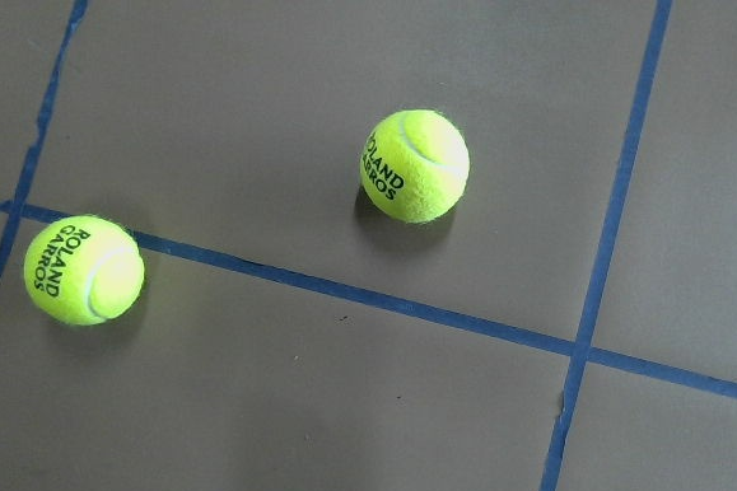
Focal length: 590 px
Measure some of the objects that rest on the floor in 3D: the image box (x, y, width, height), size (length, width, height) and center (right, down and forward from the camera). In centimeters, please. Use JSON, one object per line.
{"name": "yellow tennis ball", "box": [24, 215, 120, 111], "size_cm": [6.4, 5.8, 6.4], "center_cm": [-17.2, 1.8, 37.9]}

